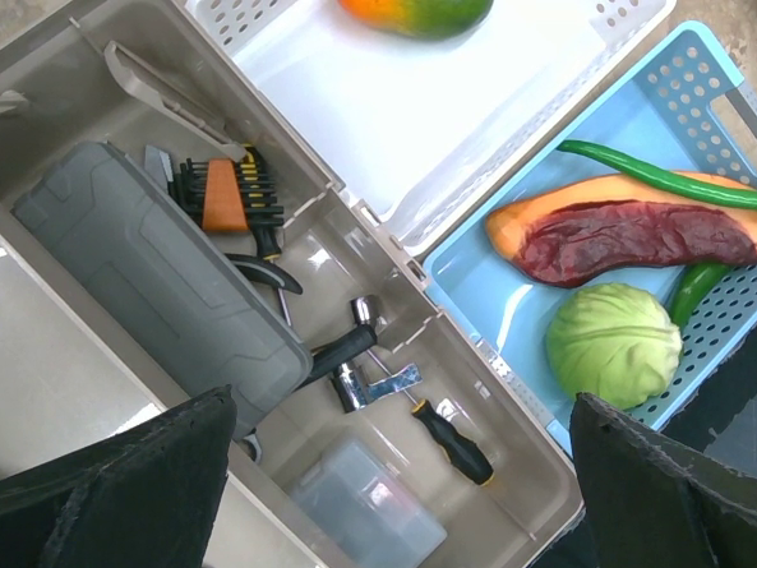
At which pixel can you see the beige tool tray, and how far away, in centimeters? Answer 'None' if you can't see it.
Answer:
49,115, 33.8 cm
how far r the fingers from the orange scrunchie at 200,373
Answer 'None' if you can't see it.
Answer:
None
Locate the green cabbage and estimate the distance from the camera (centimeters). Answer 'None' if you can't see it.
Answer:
614,345, 39.6 cm
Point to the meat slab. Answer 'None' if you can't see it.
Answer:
637,240
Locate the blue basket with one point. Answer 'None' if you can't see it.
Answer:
701,96
